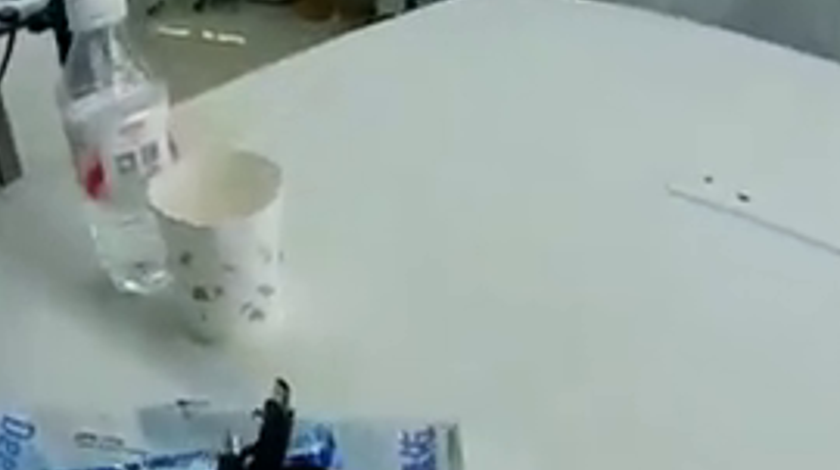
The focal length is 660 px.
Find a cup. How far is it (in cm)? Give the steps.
Location: (219, 197)
Edges: (214, 154), (214, 340)
Size in the image = 340 - 154 = 186 px
True size ≈ 9.8 cm
Depth = focal length * true size / size in the image = 660 * 9.8 / 186 = 34.8 cm
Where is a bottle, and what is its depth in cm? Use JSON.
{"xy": [113, 101], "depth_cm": 31.4}
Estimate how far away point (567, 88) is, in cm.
62.1
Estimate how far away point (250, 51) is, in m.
3.261
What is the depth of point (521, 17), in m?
0.863
